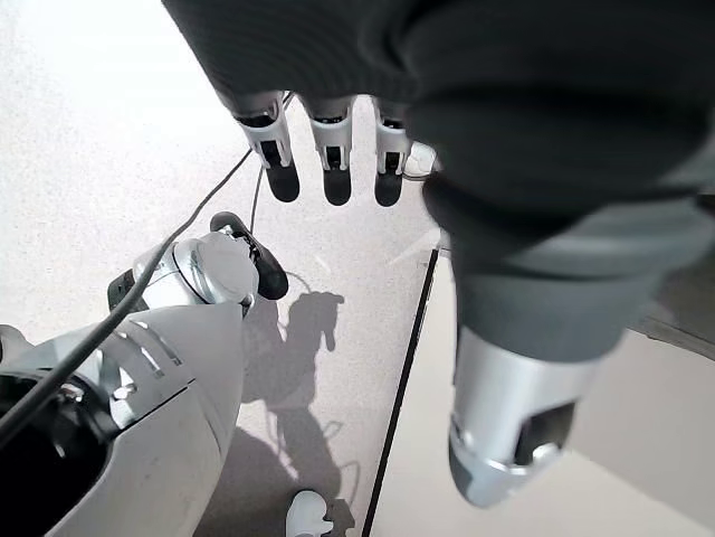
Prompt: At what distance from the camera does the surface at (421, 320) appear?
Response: About 848 mm

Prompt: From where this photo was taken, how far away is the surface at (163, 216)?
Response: About 645 mm

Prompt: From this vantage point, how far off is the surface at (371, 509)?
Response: About 921 mm

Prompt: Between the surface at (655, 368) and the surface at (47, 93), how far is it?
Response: About 935 mm

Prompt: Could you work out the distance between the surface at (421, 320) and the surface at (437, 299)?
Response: About 77 mm

